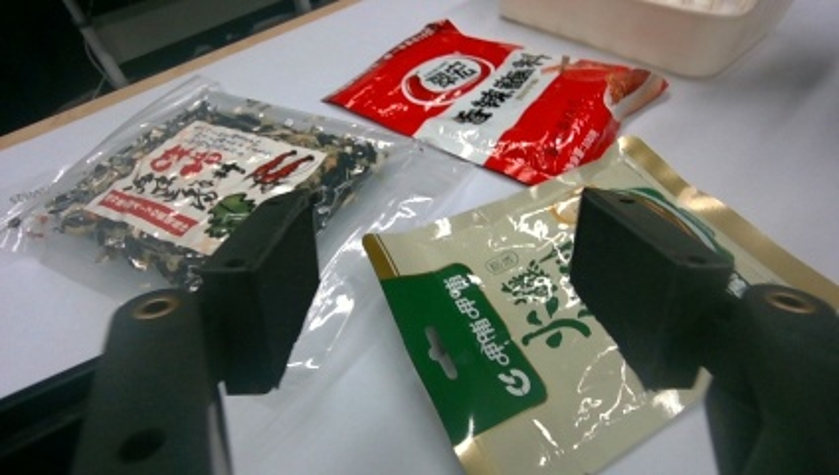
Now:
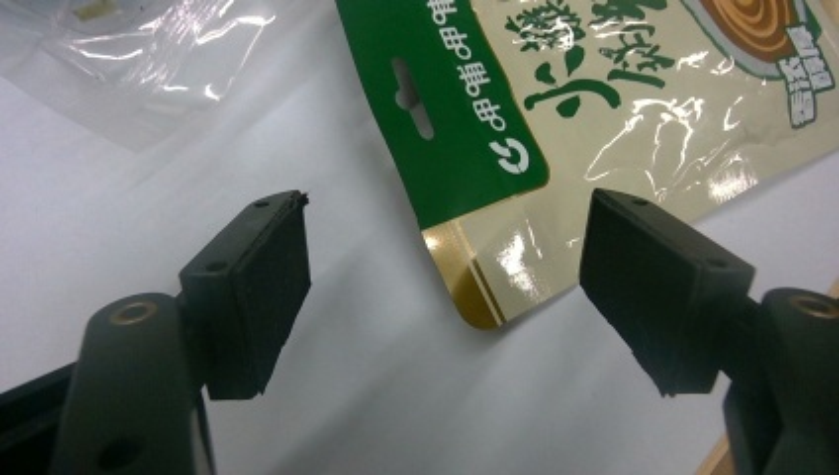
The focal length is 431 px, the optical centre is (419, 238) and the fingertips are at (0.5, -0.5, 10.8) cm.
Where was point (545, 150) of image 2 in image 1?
[542, 374]
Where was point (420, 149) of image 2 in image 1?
[447, 385]
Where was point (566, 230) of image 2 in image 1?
[568, 437]
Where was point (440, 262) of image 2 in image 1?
[469, 470]
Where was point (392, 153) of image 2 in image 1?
[428, 389]
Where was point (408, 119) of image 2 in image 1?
[438, 366]
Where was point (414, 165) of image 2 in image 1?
[444, 397]
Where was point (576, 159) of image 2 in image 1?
[567, 378]
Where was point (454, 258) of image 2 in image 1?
[480, 467]
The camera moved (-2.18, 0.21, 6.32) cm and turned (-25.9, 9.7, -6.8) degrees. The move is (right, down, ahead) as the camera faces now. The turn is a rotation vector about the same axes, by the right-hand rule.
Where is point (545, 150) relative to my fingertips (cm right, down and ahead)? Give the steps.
In image 1: (542, 374)
Lens distortion: small
Without the rotation = (542, 374) rotated by (25.9, -9.7, 6.8) degrees = (457, 182)
Parallax in x = 457 - 545 = -88 px
Pixels from centre = 457 - 419 = 38 px
Depth = (focal length * move right - pixels from centre * move ahead) / parallax = (431 * (-2.18) - 38 * 6.32) / (-88) = (-939.58 - 240.16) / (-88) = -1179.74 / (-88) = 13.4 cm
Right of the camera = (x - centre x) * depth / focal length = (545 - 419) * 13.4 / 431 = 3.9 cm
Down from the camera = (y - centre y) * depth / focal length = (150 - 238) * 13.4 / 431 = -2.7 cm
Offset = (right, down, depth) - fingertips = (3.9, -2.7, 13.4) - (0.5, -0.5, 10.8) = (3.4, -2.2, 2.6) cm
Between the fingers? no
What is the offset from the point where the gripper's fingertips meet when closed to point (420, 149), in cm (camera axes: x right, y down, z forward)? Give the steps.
In image 1: (447, 385)
Lens distortion: small
Without the rotation = (447, 385) rotated by (25.9, -9.7, 6.8) degrees = (368, 183)
Parallax in x = 368 - 420 = -52 px
Pixels from centre = 368 - 419 = -51 px
Depth = (focal length * move right - pixels from centre * move ahead) / parallax = (431 * (-2.18) - (-51) * 6.32) / (-52) = (-939.58 - (-322.32)) / (-52) = -617.26 / (-52) = 11.9 cm
Right of the camera = (x - centre x) * depth / focal length = (420 - 419) * 11.9 / 431 = 0.0 cm
Down from the camera = (y - centre y) * depth / focal length = (149 - 238) * 11.9 / 431 = -2.5 cm
Offset = (right, down, depth) - fingertips = (0.0, -2.5, 11.9) - (0.5, -0.5, 10.8) = (-0.5, -2.0, 1.1) cm
Between the fingers? no
